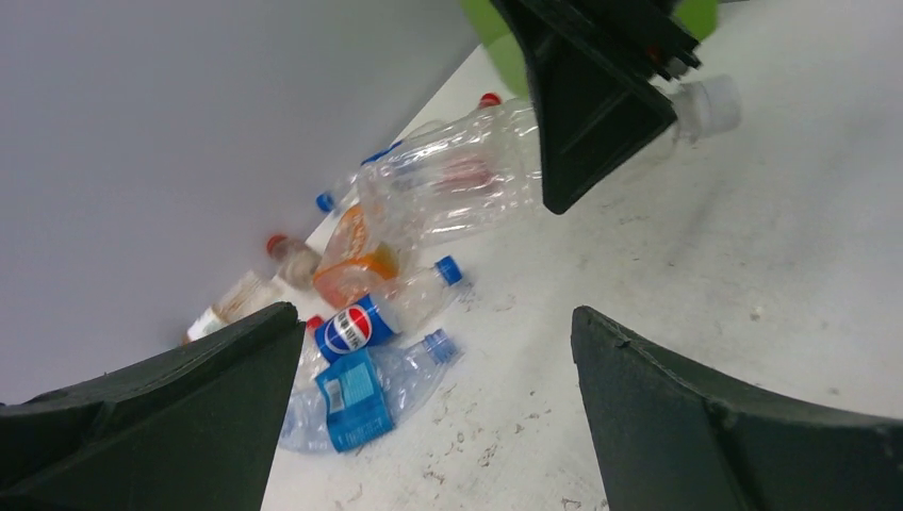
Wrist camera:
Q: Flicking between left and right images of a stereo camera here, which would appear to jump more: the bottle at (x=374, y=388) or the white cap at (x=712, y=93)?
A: The white cap
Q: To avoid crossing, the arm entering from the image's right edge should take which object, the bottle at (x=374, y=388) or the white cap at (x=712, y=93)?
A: The white cap
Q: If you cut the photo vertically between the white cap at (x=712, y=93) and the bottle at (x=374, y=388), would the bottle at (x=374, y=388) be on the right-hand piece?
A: No
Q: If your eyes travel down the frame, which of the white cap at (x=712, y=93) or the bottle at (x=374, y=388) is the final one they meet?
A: The bottle
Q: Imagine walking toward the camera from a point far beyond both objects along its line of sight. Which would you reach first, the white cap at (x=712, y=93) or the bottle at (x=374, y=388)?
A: The bottle
